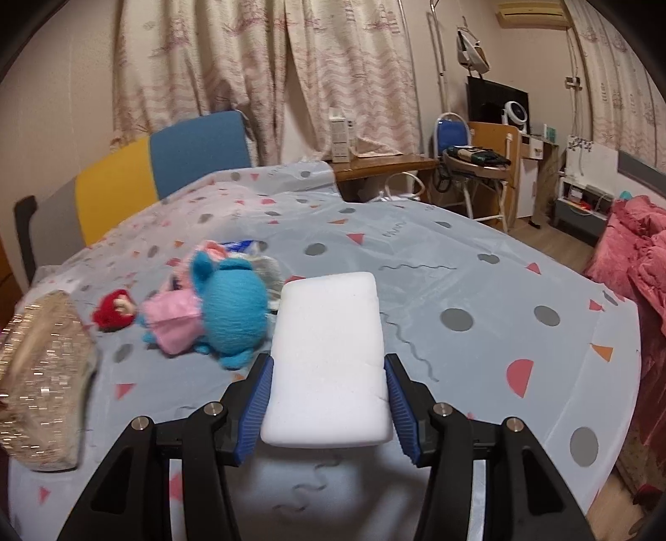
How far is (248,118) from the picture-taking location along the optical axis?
0.91 metres

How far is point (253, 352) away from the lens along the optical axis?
203 mm

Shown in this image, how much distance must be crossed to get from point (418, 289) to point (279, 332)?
173 millimetres

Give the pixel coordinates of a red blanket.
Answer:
[639,271]

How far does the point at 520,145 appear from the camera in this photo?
127.9 cm

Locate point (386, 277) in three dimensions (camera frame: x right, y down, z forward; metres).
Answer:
(0.059, 0.007, 0.281)

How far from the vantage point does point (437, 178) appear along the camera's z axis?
1.46 m

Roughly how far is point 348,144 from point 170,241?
778 mm

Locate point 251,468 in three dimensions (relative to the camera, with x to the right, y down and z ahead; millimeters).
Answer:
(-48, 116, 113)

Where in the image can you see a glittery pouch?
(39, 383)

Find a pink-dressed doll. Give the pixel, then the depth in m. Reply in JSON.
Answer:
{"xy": [173, 316], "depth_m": 0.192}

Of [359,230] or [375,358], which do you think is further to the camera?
[359,230]

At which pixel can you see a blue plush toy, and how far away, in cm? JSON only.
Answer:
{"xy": [232, 307], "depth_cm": 18.7}

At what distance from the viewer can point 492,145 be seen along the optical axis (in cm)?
144.4

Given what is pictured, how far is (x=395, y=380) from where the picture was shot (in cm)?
9.1

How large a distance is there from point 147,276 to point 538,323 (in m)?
0.55

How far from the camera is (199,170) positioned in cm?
81.7

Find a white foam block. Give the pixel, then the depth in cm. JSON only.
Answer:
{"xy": [329, 354], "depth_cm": 11.1}

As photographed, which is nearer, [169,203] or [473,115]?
[169,203]

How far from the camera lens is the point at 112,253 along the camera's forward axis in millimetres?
569

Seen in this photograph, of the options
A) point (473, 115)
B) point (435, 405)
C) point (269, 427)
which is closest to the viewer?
point (435, 405)

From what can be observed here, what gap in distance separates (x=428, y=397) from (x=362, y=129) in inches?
50.04
